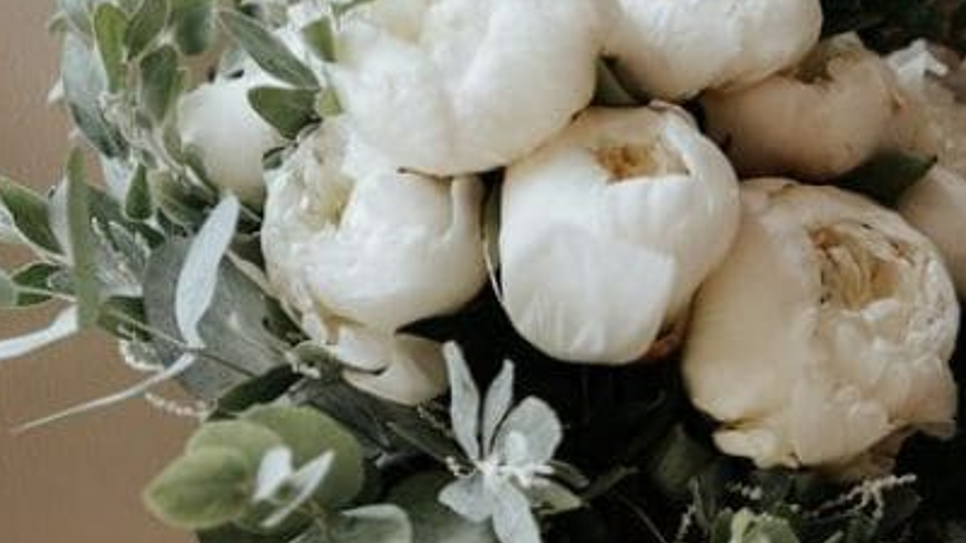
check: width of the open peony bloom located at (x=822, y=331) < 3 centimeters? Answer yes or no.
no
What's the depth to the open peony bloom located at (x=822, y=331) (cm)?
84.6 centimeters
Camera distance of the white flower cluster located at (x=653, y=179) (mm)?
818 millimeters
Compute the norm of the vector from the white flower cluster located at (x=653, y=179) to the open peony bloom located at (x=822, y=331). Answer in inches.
2.8 inches
